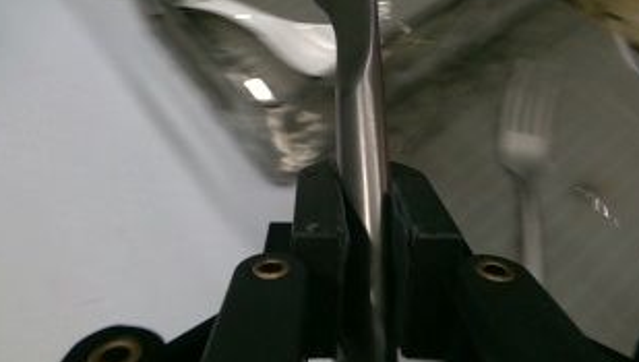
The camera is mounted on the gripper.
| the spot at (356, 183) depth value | 0.090 m |
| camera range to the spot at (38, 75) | 0.265 m |
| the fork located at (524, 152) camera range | 0.249 m |
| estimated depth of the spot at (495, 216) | 0.234 m |
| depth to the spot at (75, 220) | 0.226 m |
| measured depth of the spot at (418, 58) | 0.277 m |
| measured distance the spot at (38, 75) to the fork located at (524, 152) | 0.287 m |
